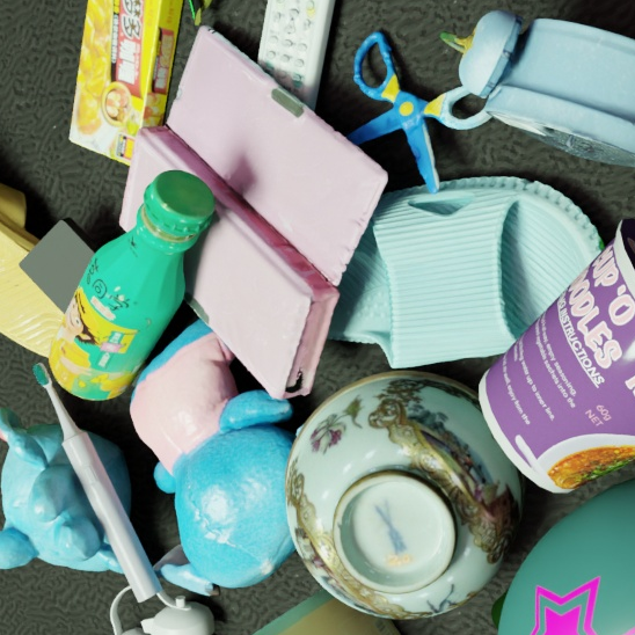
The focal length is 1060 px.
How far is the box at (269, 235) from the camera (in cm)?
73.2
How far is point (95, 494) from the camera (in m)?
0.761
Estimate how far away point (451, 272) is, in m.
0.652
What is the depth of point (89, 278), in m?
0.828
